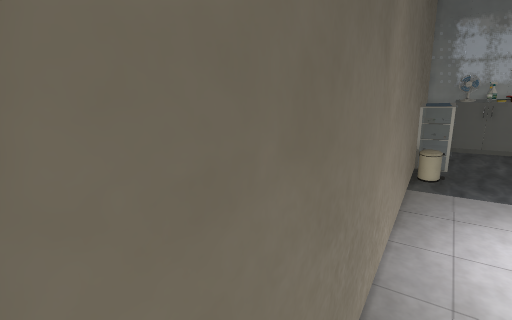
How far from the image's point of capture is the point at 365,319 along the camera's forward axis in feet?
5.51

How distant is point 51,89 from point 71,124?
0.121 ft

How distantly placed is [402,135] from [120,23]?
2627 mm

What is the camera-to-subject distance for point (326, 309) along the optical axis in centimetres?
109.5

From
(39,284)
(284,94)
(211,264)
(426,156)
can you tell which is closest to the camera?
(39,284)

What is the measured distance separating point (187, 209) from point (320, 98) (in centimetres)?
55.8

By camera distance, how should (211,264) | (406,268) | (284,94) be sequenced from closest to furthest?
(211,264)
(284,94)
(406,268)

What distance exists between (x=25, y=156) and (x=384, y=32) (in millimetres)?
1621

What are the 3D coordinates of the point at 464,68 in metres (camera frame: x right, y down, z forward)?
(3.333, -1.463, 4.373)

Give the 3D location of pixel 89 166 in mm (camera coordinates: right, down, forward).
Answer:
(-183, 7, 301)

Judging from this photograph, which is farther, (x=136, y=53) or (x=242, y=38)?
(x=242, y=38)

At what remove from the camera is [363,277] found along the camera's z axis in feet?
5.45

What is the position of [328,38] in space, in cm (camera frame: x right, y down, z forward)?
(21.7, -36.4, 82.1)

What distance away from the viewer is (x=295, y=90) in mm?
681

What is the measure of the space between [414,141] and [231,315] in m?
3.69

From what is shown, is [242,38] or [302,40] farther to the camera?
[302,40]

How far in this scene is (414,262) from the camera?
83.34 inches

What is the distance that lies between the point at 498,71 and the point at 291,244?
5.19m

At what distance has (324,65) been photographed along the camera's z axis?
32.16 inches

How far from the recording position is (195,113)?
41.9cm

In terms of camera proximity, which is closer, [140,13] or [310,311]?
[140,13]

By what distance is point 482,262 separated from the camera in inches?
80.94

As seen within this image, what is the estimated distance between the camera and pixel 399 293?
6.059ft
